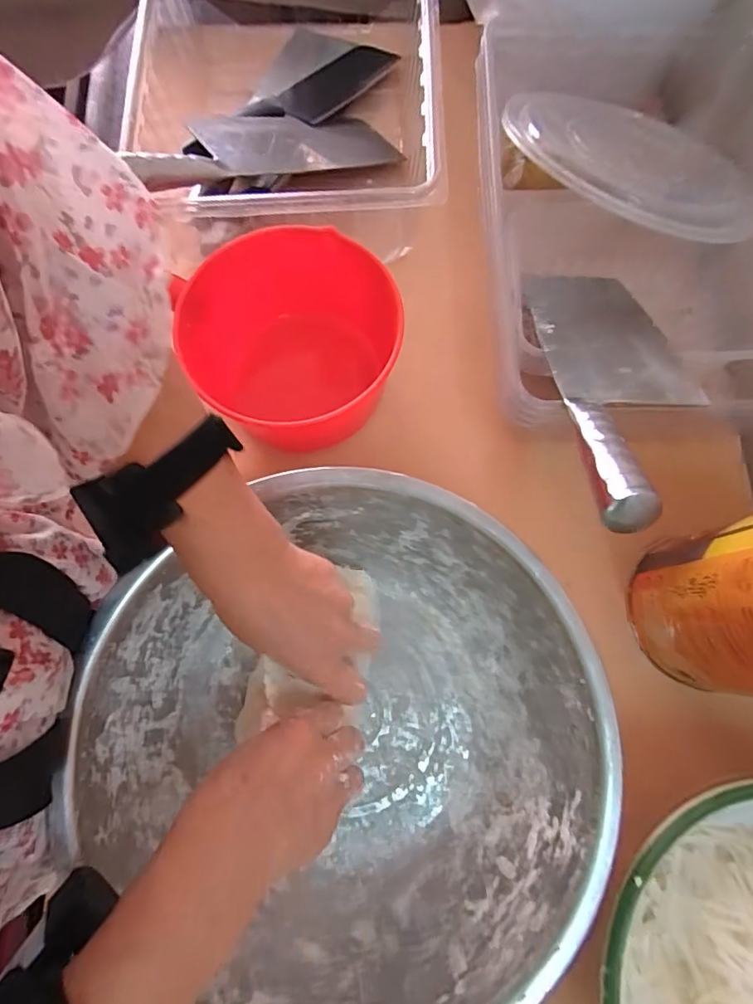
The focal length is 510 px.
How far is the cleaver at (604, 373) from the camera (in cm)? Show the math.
Opposite edges: (559, 275), (648, 527)
Physical span ~ 20.5 cm
Span in the image = sqrt((648 - 559)**2 + (527 - 275)**2) = 267 px
Distance = focal length * physical span / span in the image = 510 * 20.5 / 267 = 39.2 cm
